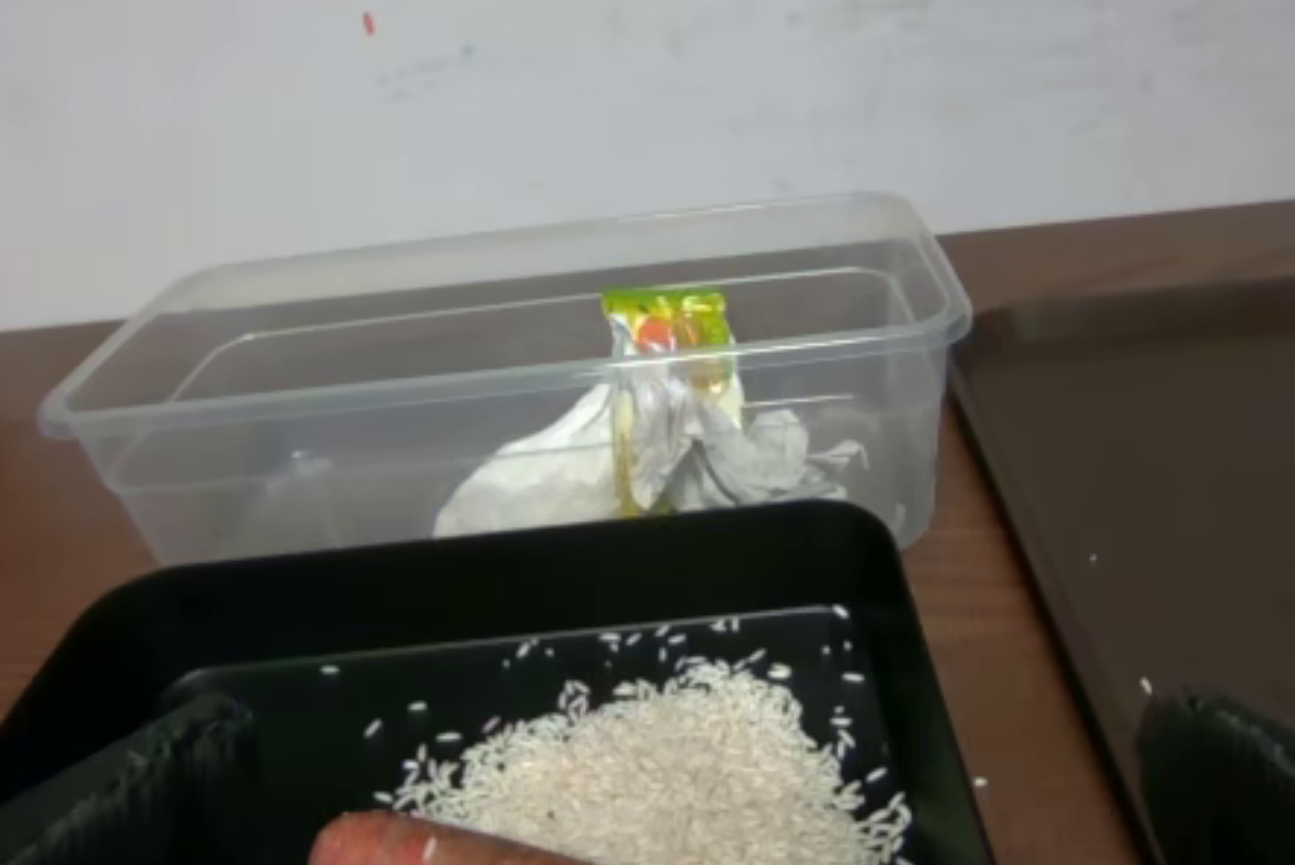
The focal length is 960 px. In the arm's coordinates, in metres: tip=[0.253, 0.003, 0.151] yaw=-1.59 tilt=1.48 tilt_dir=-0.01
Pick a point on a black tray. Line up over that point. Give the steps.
Black tray: pixel (332, 634)
Spot straight below the gripper: below the picture
Error right in the picture ~ -0.144 m
Error up in the picture ~ 0.182 m
Picture right, in the arm's axes = (cos(yaw), sin(yaw)) = (cos(-1.59), sin(-1.59)) = (-0.019, -1.000)
Picture up, in the arm's axes = (-sin(yaw), cos(yaw)) = (1.000, -0.019)
Move = error right * picture right + error up * picture up = -0.144 * (-0.019, -1.000) + 0.182 * (1.000, -0.019) = (0.185, 0.141) m
Target = tip + move = (0.253, 0.003) + (0.185, 0.141) = (0.438, 0.144) m
Length of the move = sqrt(0.185**2 + 0.141**2) = 0.233 m
Lined up to begin with (within 0.02 m)? 0.233 >= 0.02, so no
